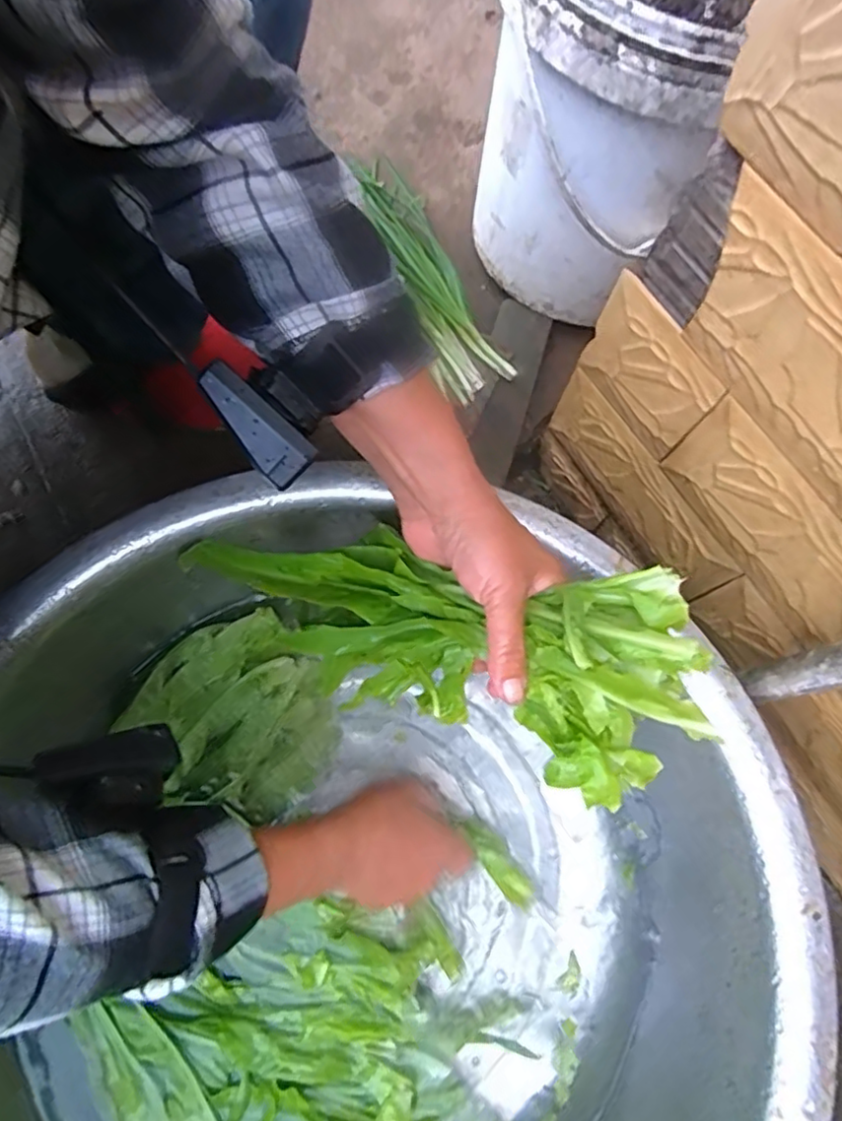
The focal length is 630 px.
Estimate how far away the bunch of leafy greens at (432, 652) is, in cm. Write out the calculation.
Opposite edges: (186, 566), (696, 642)
Real size ~ 30.0 cm
Size in pixels = sqrt((696 - 186)**2 + (642 - 566)**2) = 516 px
Distance from the camera = focal length * real size / size in pixels = 630 * 30.0 / 516 = 36.6 cm
